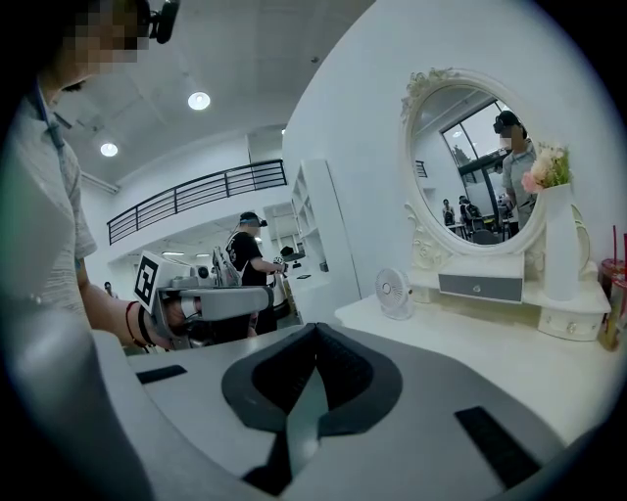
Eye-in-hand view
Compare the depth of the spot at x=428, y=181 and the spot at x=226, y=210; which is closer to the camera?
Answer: The spot at x=428, y=181 is in front.
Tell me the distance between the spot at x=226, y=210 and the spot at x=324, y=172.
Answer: ~2.89 meters
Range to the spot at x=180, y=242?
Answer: Its depth is about 3.53 meters.
